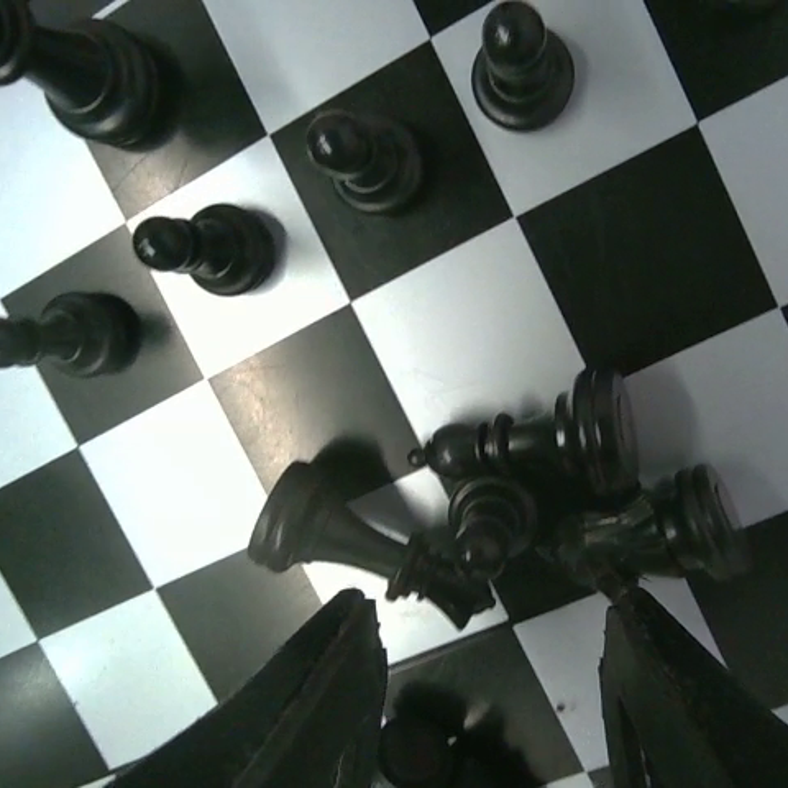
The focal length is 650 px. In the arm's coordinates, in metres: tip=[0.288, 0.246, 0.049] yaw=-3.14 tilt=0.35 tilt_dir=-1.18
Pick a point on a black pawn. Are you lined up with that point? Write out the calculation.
Black pawn: pixel (225, 247)
Going straight down, the gripper lands at: (500, 585)
Error right in the image ≈ -0.046 m
Error up in the image ≈ 0.056 m
Image right, in the arm's axes = (cos(yaw), sin(yaw)) = (cos(-3.14), sin(-3.14)) = (-1.000, -0.002)
Image up, in the arm's axes = (-sin(yaw), cos(yaw)) = (0.002, -1.000)
Move = error right × image right + error up × image up = -0.046 × (-1.000, -0.002) + 0.056 × (0.002, -1.000) = (0.046, -0.056) m
New position = tip + move = (0.288, 0.246) + (0.046, -0.056) = (0.334, 0.190) m
Length of the move = √(0.046² + (-0.056)²) = 0.072 m
Lined up (within 0.02 m)? 0.072 ≥ 0.02, so no
